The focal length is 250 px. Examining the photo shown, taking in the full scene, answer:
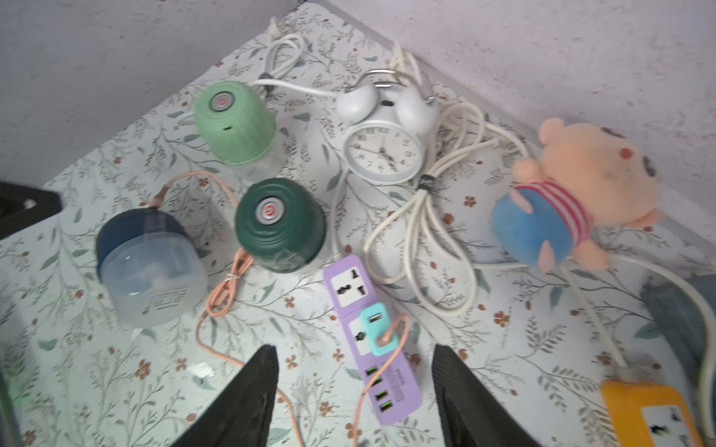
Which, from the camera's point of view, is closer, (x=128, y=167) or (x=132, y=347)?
(x=132, y=347)

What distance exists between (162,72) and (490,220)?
631 millimetres

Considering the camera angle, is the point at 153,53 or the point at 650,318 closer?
the point at 650,318

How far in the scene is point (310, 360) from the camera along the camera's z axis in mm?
290

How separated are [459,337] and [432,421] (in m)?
0.086

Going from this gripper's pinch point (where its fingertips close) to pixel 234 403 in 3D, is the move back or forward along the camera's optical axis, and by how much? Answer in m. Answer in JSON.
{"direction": "back", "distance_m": 0.029}

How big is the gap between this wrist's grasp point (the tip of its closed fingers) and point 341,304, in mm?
190

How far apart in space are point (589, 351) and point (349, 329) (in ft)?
0.873

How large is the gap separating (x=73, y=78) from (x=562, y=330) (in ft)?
2.557

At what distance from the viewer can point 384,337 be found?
24.2 centimetres

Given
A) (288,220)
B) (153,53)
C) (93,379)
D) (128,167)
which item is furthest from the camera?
(153,53)

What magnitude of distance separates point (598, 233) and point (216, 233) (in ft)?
1.680

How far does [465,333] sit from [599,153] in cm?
22.5

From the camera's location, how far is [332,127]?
0.410 m

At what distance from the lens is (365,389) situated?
276 mm

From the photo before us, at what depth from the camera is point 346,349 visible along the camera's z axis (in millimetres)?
292

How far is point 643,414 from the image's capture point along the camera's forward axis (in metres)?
0.229

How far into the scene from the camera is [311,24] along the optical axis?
50.5 centimetres

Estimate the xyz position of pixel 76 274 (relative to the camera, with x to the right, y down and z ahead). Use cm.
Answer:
(-38.7, 7.2, 34.7)

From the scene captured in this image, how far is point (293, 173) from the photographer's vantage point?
1.260 feet

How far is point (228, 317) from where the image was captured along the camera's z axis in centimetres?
31.4

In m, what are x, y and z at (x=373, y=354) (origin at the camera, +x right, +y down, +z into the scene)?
(0.019, 0.132, 0.261)

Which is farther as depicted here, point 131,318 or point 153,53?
point 153,53

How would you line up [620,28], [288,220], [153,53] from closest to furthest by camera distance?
[288,220] → [620,28] → [153,53]

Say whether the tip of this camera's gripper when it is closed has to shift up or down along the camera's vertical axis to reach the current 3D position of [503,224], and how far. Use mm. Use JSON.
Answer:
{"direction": "up", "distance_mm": 45}

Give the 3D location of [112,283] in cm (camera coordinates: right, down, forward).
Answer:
(-24.1, 6.0, 24.8)

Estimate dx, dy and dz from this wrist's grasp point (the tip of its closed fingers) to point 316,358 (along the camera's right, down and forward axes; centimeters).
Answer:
(-4.5, 10.1, 19.5)
